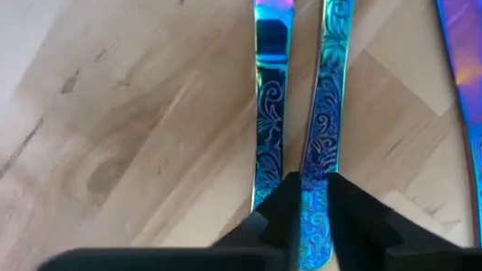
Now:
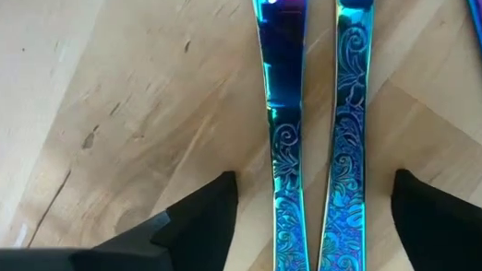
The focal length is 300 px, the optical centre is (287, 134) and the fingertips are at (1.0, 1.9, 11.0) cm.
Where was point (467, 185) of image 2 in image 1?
[426, 150]
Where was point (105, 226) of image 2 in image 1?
[78, 180]
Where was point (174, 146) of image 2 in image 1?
[160, 97]
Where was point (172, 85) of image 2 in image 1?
[163, 35]
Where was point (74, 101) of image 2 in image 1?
[58, 42]
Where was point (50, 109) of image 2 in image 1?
[29, 47]
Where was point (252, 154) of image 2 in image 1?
[236, 111]
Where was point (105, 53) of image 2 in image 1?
out of view
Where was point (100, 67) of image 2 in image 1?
[90, 10]
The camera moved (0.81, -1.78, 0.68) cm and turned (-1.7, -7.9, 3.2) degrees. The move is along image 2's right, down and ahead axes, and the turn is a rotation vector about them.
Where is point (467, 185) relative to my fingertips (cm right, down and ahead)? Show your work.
In image 1: (426, 150)
Lens distortion: small
With the camera's turn undone = (426, 150) rotated by (1.7, 7.9, -3.2) degrees = (480, 132)
Parallax in y = 132 - 185 = -53 px
Pixels from centre = 132 - 134 = -2 px
Depth = (focal length · move down - pixels from centre · move ahead) / parallax = (300 · (-1.78) - (-2) · 0.68) / (-53) = (-534 - (-1.36)) / (-53) = -532.64 / (-53) = 10.0 cm
Right of the camera = (x - centre x) · depth / focal length = (467 - 287) · 10.0 / 300 = 6.0 cm
Down from the camera = (y - centre y) · depth / focal length = (185 - 134) · 10.0 / 300 = 1.7 cm
From the fingertips = (right, down, depth) - fingertips = (6.0, 1.7, 10.0) - (1.0, 1.9, 11.0) = (5.0, -0.2, -1.0) cm
Is that point where the fingertips would close? no
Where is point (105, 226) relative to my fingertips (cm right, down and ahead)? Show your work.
In image 1: (78, 180)
Lens distortion: small
With the camera's turn undone = (78, 180) rotated by (1.7, 7.9, -3.2) degrees = (137, 177)
Parallax in y = 177 - 226 = -49 px
Pixels from centre = 177 - 134 = 43 px
Depth = (focal length · move down - pixels from centre · move ahead) / parallax = (300 · (-1.78) - 43 · 0.68) / (-49) = (-534 - 29.24) / (-49) = -563.24 / (-49) = 11.5 cm
Right of the camera = (x - centre x) · depth / focal length = (105 - 287) · 11.5 / 300 = -7.0 cm
Down from the camera = (y - centre y) · depth / focal length = (226 - 134) · 11.5 / 300 = 3.5 cm
From the fingertips = (right, down, depth) - fingertips = (-7.0, 3.5, 11.5) - (1.0, 1.9, 11.0) = (-8.0, 1.6, 0.5) cm
Is that point where the fingertips would close? no
